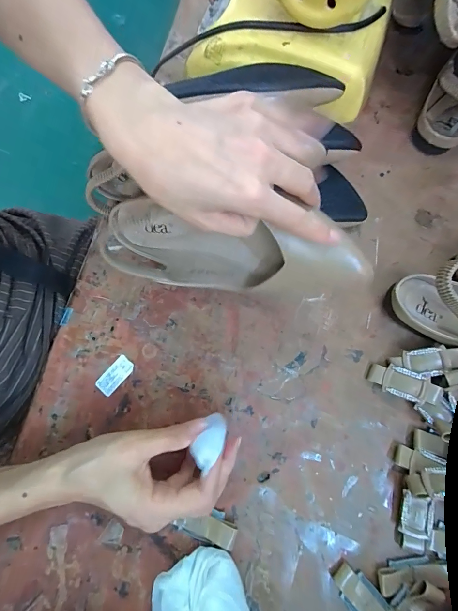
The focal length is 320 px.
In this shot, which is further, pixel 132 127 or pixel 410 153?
pixel 410 153

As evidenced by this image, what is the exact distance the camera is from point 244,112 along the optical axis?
186 millimetres

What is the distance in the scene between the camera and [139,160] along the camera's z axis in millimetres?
197

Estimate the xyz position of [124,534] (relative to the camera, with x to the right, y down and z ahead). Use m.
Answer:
(-0.099, 0.218, 0.303)

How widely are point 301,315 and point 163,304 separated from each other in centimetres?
14.8

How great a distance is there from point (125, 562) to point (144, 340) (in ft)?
0.676

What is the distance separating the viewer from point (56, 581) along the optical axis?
0.293 meters

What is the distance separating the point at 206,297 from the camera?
0.347 m

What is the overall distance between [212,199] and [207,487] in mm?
204

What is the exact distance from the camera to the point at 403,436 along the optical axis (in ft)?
1.040

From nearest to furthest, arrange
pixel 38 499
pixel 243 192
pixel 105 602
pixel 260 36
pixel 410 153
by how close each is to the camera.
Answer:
pixel 243 192, pixel 38 499, pixel 105 602, pixel 260 36, pixel 410 153

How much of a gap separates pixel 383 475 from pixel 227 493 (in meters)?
0.154

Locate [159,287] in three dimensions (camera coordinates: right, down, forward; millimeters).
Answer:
(-76, -19, 350)

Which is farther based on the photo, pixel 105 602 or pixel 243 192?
pixel 105 602

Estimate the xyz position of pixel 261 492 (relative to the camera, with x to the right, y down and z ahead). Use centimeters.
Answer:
(3.1, 18.0, 30.7)

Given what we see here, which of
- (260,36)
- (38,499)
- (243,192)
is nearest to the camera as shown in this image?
(243,192)

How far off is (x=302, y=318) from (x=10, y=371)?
32.0 cm

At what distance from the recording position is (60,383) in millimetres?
325

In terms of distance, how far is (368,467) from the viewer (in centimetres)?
31.5

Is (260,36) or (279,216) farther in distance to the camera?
(260,36)

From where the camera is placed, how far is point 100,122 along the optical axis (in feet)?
0.660

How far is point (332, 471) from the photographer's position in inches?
12.38

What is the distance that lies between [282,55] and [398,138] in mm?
175
